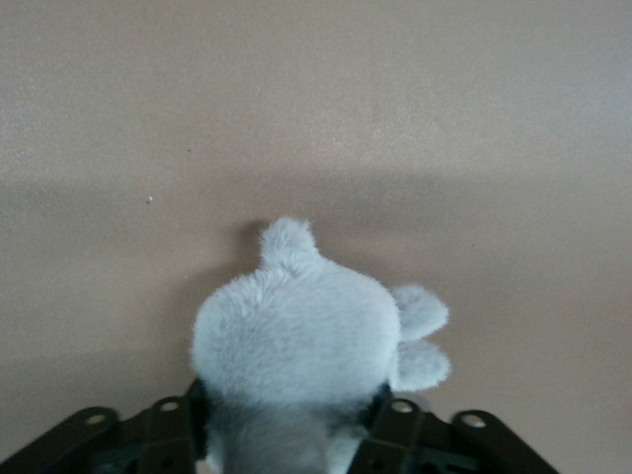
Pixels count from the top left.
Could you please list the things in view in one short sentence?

A pale grey fluffy plush toy, two black gripper jaws and a plain beige-brown surface are in view.

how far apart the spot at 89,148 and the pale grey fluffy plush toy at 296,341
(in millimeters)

About 107 millimetres.

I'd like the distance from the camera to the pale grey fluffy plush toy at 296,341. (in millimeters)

About 119 millimetres.

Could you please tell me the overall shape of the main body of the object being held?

Rounded and blob-like

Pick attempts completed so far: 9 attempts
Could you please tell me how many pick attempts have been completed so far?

9 attempts

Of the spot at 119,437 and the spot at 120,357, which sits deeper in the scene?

The spot at 120,357.

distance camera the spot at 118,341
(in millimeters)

About 158 millimetres.

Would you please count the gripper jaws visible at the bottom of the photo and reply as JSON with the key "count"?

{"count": 2}

